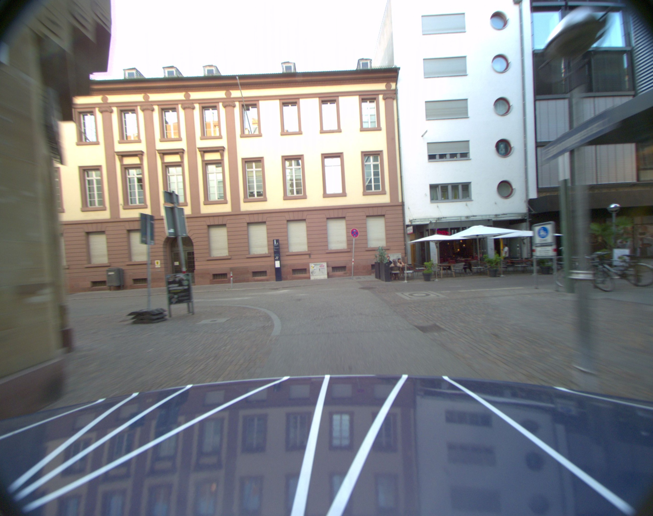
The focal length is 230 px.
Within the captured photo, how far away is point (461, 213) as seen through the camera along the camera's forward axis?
15742 mm

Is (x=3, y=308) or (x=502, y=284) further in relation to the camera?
(x=502, y=284)

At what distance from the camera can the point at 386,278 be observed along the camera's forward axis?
12130 mm

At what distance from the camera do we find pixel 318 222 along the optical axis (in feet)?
51.1

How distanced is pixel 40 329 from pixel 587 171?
5856mm

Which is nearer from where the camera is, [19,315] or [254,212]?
[19,315]

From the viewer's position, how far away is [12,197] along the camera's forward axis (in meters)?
2.37

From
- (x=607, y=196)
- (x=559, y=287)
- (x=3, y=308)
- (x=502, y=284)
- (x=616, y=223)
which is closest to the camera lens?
(x=3, y=308)

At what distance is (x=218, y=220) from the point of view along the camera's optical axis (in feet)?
50.6

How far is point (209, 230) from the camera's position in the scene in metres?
15.7

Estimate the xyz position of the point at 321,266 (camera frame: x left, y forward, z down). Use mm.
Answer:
(446, 15284, 399)

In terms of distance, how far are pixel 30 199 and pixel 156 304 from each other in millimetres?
8994

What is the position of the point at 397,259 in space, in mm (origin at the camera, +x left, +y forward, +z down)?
(-4661, 15314, -77)

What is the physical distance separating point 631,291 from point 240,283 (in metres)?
17.7

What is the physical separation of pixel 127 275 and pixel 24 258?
1659 centimetres

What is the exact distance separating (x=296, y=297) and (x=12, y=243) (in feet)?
25.8

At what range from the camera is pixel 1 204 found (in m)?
2.29

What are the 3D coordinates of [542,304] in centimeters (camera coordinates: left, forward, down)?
(-575, 615, 119)

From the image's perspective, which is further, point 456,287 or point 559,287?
point 456,287

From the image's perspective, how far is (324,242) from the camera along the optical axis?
51.2 ft

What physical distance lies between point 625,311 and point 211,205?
60.5 feet

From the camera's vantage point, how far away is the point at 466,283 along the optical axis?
1141 centimetres

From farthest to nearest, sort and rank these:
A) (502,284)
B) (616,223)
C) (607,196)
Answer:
1. (607,196)
2. (616,223)
3. (502,284)
